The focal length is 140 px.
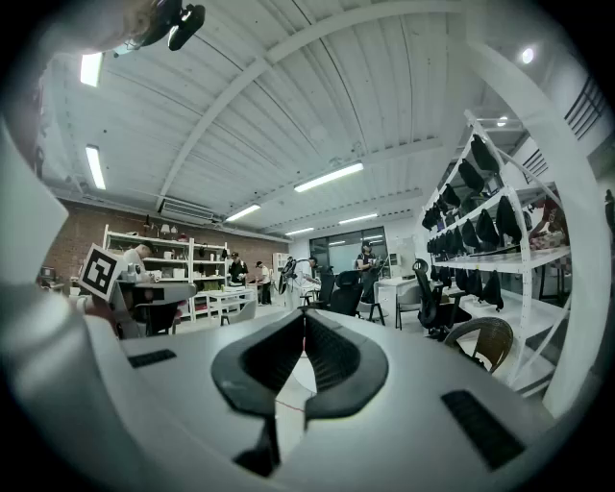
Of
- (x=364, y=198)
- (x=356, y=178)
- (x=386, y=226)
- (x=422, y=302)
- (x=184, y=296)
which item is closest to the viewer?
(x=184, y=296)

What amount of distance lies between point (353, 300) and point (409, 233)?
426.5 centimetres

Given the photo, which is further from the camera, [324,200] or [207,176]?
[324,200]

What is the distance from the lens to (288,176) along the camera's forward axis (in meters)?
2.605

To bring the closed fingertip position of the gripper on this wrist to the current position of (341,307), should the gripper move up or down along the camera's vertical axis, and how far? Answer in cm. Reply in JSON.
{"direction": "down", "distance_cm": 54.4}

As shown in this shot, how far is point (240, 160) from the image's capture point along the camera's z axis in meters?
2.055

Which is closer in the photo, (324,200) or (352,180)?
(352,180)

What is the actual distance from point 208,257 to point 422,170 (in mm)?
5663

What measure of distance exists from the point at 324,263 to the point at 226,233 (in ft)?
11.362

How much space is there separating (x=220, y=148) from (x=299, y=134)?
45.88 inches

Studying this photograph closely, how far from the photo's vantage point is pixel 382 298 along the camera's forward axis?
2354mm

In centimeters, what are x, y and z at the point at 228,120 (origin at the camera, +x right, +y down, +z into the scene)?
(-95.7, -146.0, 131.8)

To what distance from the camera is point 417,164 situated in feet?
7.209

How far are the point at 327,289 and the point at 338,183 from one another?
2165 mm

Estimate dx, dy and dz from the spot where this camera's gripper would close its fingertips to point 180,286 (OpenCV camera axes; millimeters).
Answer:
(-193, 19, 72)

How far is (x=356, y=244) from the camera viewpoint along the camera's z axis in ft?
15.201

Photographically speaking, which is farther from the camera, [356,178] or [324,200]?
[324,200]

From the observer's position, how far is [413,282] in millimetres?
2265

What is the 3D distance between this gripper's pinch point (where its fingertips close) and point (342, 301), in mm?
1253

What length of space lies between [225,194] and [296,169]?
1763 millimetres

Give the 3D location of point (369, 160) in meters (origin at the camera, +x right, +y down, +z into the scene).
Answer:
(1.004, -1.292, 2.055)

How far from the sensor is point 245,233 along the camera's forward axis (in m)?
4.770

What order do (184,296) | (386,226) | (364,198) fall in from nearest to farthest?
1. (184,296)
2. (364,198)
3. (386,226)

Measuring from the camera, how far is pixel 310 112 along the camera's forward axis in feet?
4.504

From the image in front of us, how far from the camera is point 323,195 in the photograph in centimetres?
343.0

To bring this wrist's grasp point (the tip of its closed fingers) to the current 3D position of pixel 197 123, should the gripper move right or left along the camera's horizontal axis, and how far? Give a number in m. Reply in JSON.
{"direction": "left", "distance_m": 1.242}

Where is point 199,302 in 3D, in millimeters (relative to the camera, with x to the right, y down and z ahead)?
(-2841, 1617, 3127)
